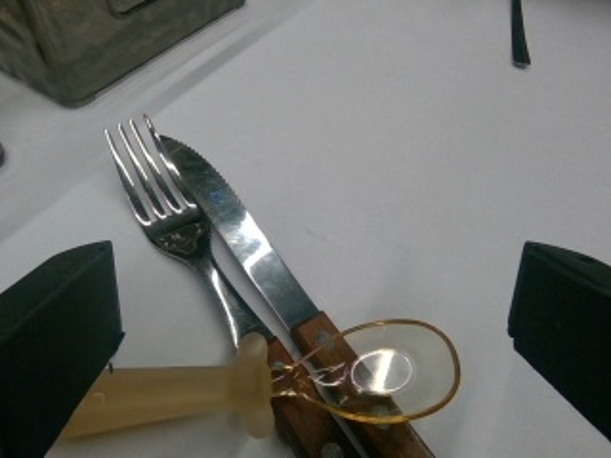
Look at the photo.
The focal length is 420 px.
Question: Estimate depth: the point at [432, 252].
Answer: 17.0 centimetres

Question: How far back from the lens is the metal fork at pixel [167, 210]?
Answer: 15.9 centimetres

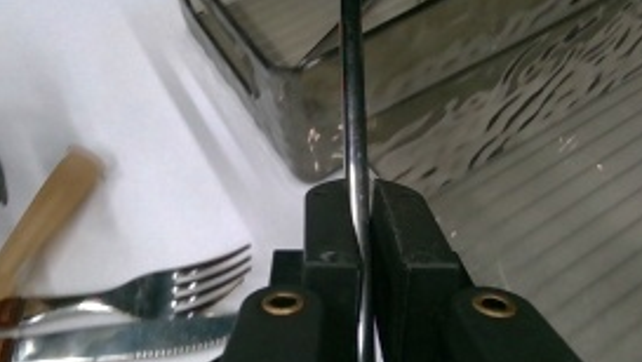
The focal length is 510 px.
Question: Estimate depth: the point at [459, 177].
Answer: 24.0 centimetres

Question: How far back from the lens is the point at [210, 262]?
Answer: 22.2 centimetres

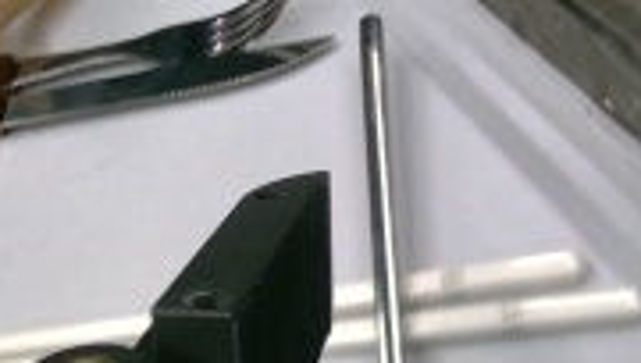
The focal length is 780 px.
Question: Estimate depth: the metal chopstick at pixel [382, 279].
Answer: 19.5 centimetres

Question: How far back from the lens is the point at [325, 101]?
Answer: 24.2 centimetres

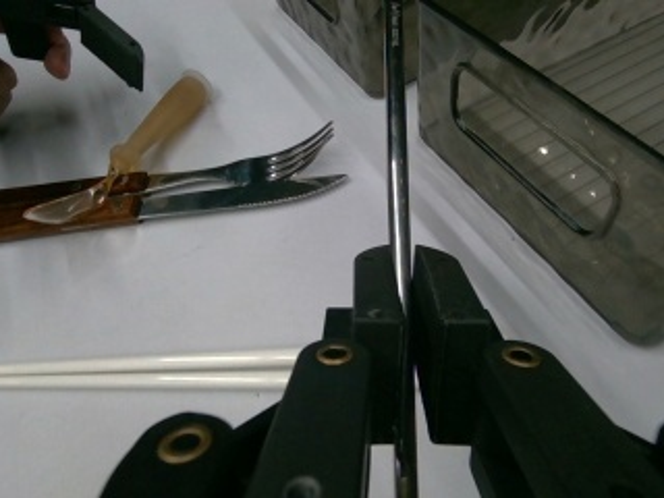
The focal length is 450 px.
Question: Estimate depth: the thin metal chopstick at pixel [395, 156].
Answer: 10.0 centimetres

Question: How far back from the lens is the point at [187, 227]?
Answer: 23.2 centimetres

